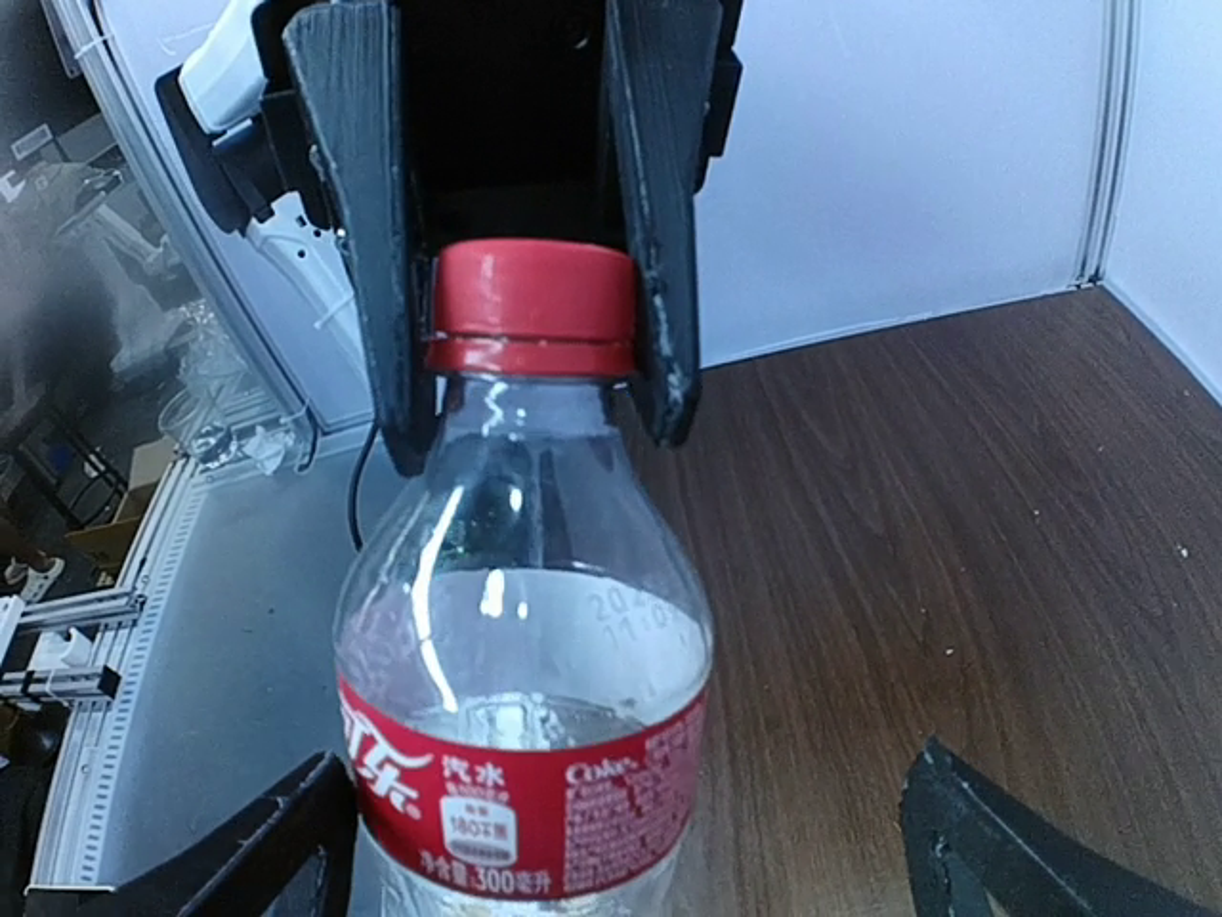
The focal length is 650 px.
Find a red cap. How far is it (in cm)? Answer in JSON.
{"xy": [529, 306], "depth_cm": 7.8}
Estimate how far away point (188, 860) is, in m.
0.06
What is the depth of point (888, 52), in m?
0.49
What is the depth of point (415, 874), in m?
0.08
